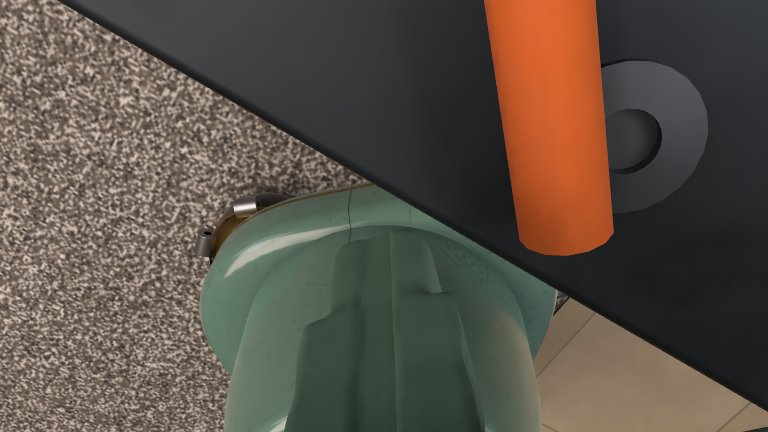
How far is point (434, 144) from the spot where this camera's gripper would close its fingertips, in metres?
0.061

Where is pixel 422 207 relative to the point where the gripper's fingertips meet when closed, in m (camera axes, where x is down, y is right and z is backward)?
(-0.015, 0.011, -0.058)

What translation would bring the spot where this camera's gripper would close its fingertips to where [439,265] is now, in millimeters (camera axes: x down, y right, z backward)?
(42, 60, -608)

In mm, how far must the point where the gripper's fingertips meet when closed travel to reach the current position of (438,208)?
62

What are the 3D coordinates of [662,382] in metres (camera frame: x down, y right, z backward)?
(0.297, 0.497, -1.228)

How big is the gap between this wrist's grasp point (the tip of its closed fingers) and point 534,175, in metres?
0.049

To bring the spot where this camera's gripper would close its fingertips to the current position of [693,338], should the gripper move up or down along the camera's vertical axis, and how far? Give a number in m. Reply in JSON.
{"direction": "down", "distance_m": 0.028}

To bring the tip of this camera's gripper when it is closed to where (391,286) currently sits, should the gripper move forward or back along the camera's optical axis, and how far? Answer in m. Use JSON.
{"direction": "back", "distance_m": 0.025}

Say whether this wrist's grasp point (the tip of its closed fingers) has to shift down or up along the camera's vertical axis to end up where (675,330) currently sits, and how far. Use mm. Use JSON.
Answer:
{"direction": "down", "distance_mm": 25}

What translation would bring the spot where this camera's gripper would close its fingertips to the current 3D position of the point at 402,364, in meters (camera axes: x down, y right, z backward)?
(0.009, 0.002, 0.049)

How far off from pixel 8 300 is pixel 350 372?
1265 millimetres

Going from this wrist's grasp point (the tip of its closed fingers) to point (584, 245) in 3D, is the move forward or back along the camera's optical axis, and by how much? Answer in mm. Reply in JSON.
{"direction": "forward", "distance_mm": 29}

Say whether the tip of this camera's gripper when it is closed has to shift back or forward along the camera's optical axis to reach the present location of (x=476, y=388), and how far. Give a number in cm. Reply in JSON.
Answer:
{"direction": "back", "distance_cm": 3.8}

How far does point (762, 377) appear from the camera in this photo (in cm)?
23.6

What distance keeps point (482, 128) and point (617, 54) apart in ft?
0.136

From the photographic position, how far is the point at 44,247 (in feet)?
3.741

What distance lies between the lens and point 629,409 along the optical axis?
125.7cm

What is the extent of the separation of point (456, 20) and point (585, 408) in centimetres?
119.8

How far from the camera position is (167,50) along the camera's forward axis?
19.0 centimetres

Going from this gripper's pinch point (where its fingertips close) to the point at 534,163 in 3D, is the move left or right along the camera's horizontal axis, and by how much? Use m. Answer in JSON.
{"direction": "right", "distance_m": 0.037}
